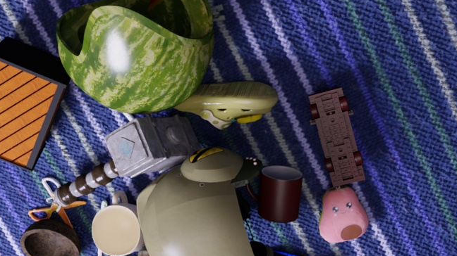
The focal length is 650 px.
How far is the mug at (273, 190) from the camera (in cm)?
117.4
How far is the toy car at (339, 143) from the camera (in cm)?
112.0
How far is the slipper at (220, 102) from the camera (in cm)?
113.2
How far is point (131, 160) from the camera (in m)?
1.122
